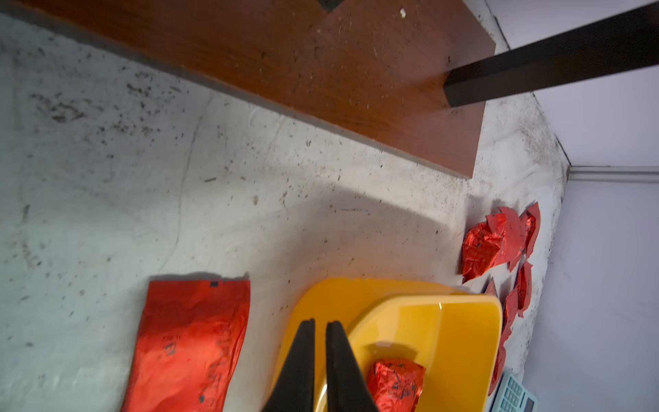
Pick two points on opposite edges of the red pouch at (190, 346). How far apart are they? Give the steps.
Real size ≈ 5.5 cm
Opposite edges: (137, 335), (237, 357)
Size in pixels = √((237 − 137)² + (357 − 335)²) = 102 px
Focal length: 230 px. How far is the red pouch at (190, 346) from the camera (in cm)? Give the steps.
Distance = focal length × real size / size in pixels = 230 × 5.5 / 102 = 12.4 cm
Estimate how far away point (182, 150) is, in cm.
12.4
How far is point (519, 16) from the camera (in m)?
0.279
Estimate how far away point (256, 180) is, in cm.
14.8
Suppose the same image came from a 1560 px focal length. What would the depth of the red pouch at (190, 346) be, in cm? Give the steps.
Distance = focal length × real size / size in pixels = 1560 × 5.5 / 102 = 84.1 cm
